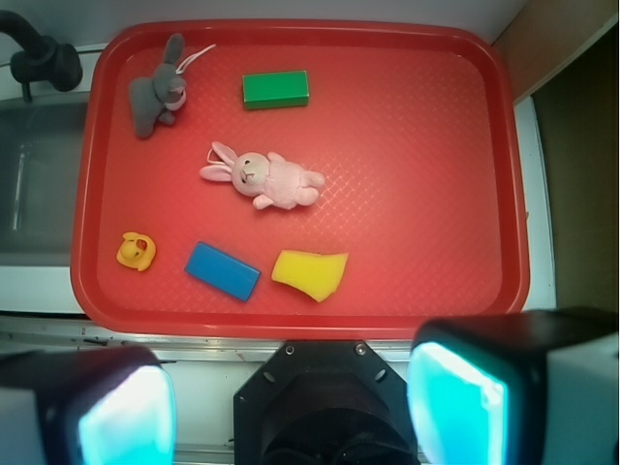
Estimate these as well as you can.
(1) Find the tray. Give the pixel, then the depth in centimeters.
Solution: (513, 194), 29 centimetres
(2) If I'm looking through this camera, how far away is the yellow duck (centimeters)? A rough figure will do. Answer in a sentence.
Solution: The distance from the camera to the yellow duck is 28 centimetres.
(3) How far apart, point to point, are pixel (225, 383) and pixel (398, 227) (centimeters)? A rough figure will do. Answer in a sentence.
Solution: A straight line from pixel (225, 383) to pixel (398, 227) would be 21 centimetres long.
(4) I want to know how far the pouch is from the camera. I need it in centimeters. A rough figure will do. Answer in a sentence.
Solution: I don't see the pouch anywhere in the frame.
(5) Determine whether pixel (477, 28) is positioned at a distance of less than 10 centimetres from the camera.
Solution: nope
